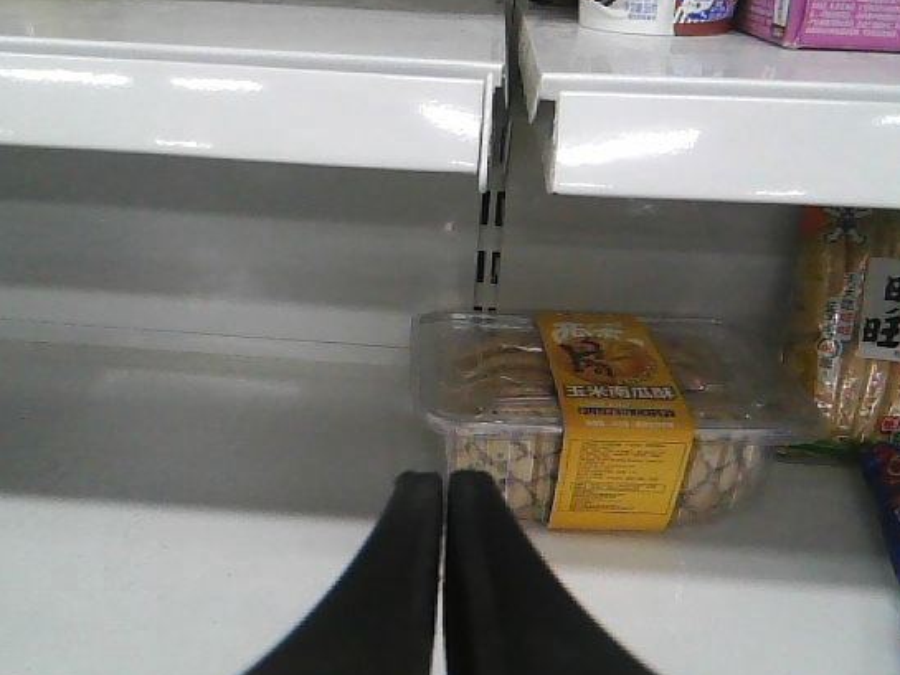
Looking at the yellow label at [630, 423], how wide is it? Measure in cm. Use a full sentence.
The true width of the yellow label at [630, 423] is 7.2 cm.
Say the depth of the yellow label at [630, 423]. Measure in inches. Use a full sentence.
In camera coordinates, the yellow label at [630, 423] has a depth of 17.9 in.
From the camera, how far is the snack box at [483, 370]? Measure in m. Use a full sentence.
The distance between the lens and the snack box at [483, 370] is 0.514 m.
